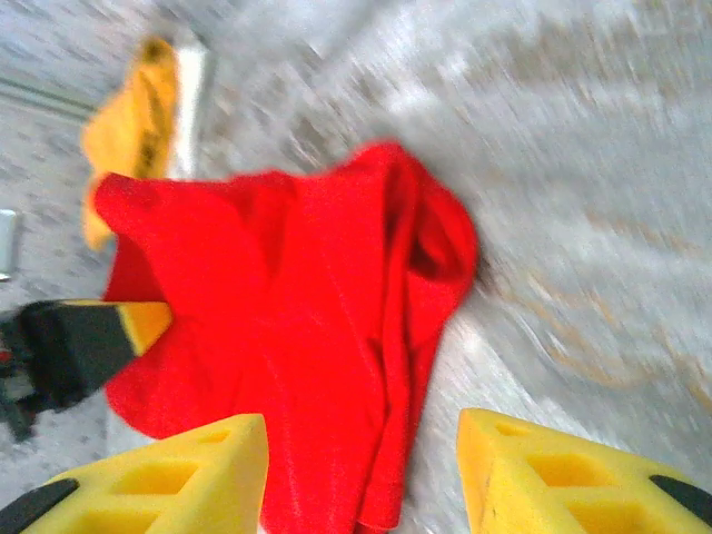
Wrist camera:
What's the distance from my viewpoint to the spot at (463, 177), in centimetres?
20.3 centimetres

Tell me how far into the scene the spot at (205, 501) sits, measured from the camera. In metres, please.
0.061 metres

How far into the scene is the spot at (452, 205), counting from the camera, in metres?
0.200 metres

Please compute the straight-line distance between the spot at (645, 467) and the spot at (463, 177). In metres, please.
0.156 metres

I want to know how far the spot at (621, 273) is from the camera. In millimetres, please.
148 millimetres

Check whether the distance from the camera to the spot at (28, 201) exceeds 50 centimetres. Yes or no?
yes

